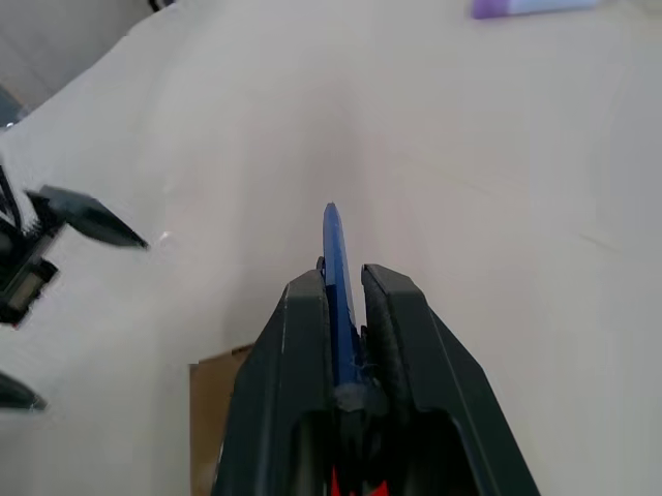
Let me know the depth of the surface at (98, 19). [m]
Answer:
0.894m
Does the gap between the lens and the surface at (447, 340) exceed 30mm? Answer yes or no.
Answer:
Yes
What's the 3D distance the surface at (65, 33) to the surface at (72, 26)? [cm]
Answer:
2.2cm
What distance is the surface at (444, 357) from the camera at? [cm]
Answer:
6.4cm
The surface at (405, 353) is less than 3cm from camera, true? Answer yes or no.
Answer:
No
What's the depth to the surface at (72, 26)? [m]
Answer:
0.877m
